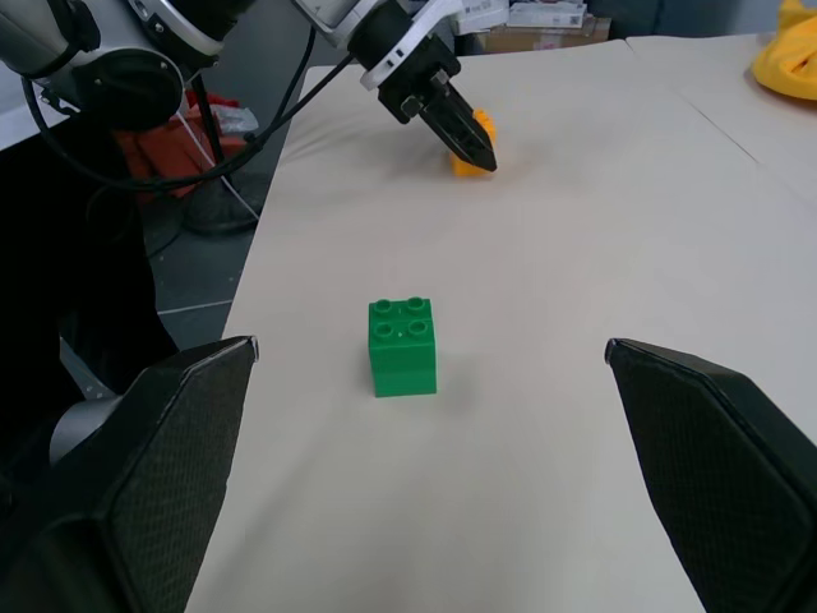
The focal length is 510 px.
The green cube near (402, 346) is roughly 0.03 m across.
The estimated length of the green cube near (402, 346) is 0.04 m.
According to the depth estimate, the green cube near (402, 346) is 0.22 m from the camera.
